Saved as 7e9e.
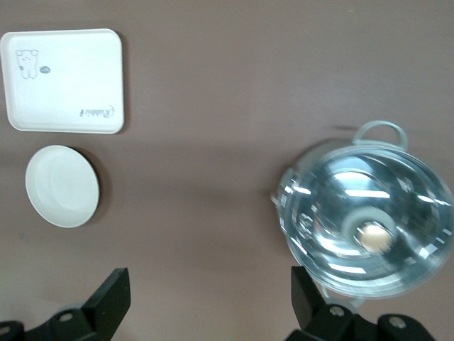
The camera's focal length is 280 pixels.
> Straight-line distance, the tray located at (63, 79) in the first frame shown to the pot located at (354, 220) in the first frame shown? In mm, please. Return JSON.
{"estimate_mm": 668}
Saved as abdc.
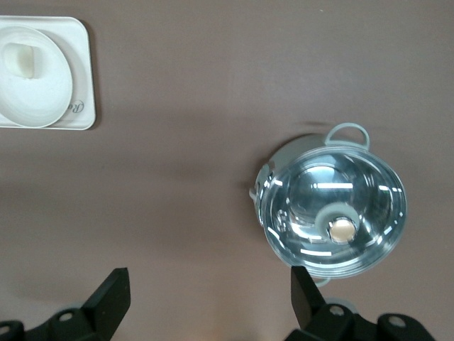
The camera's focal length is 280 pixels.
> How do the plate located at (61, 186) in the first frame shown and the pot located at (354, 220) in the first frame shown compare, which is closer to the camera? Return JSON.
{"estimate": "pot"}
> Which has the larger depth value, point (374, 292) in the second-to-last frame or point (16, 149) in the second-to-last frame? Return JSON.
{"estimate": "point (16, 149) in the second-to-last frame"}
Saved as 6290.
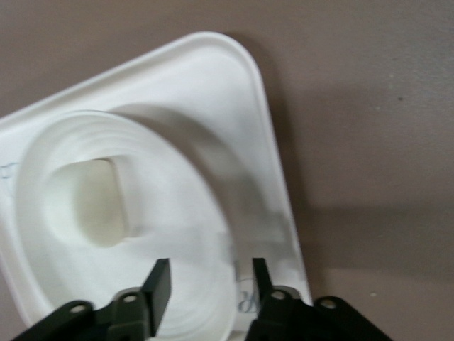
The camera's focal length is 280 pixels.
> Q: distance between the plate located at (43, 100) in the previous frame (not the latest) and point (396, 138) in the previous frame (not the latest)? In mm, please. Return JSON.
{"estimate_mm": 751}
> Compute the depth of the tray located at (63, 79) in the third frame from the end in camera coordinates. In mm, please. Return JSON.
{"estimate_mm": 625}
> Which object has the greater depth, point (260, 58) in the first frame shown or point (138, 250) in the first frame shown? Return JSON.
{"estimate": "point (138, 250) in the first frame shown"}
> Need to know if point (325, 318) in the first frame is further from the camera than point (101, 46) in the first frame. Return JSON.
{"estimate": false}
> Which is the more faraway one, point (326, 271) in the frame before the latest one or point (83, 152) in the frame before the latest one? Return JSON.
{"estimate": "point (83, 152) in the frame before the latest one"}
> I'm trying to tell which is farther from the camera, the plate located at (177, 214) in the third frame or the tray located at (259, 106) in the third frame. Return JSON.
{"estimate": "plate"}
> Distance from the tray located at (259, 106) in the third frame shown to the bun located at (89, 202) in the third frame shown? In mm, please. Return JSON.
{"estimate_mm": 128}
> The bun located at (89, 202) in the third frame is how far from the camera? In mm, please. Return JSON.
{"estimate_mm": 183}
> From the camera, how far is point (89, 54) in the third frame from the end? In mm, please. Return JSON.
{"estimate_mm": 602}
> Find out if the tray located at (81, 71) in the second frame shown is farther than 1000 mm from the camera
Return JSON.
{"estimate": false}
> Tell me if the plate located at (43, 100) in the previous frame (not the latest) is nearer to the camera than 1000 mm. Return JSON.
{"estimate": true}
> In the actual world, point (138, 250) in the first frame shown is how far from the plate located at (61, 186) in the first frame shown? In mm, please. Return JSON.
{"estimate_mm": 248}
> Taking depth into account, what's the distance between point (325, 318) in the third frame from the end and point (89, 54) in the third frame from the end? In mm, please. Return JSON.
{"estimate_mm": 684}
